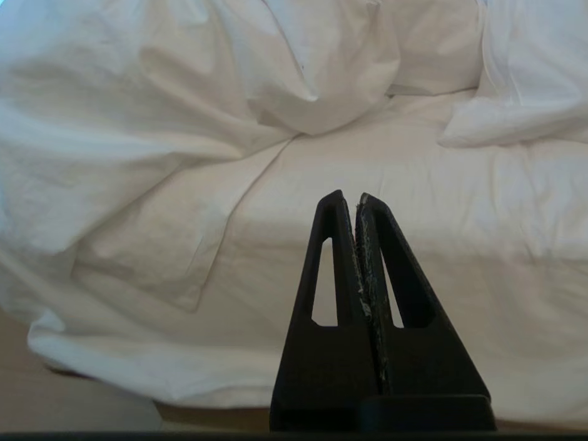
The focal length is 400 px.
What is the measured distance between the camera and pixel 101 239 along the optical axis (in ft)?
1.334

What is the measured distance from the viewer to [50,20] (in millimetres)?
384

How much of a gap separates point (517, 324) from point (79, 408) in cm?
81.7

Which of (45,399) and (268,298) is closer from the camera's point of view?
(268,298)

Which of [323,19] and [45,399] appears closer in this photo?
[323,19]

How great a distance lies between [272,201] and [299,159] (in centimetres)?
5.5

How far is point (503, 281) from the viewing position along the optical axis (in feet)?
1.170

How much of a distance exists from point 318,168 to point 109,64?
20.5cm

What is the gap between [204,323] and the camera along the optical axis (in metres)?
0.478

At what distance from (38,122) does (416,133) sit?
36.9 centimetres

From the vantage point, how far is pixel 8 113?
405 millimetres

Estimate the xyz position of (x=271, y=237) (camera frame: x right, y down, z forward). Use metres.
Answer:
(-0.020, 0.016, 0.388)

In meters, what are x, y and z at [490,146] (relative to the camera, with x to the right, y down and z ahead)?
(0.201, -0.075, 0.400)

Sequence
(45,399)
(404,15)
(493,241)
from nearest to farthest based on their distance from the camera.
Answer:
(493,241), (404,15), (45,399)

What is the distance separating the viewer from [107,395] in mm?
834

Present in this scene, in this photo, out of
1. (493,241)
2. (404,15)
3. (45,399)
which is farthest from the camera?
(45,399)

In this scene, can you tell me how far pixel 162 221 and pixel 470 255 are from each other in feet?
0.945

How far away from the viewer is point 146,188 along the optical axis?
15.40 inches

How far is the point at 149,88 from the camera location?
365 mm

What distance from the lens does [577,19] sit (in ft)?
1.322

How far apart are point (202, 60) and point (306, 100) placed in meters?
0.099

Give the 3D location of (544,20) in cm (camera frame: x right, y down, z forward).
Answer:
(27.2, -21.8, 42.0)

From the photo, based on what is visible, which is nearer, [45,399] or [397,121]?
[397,121]
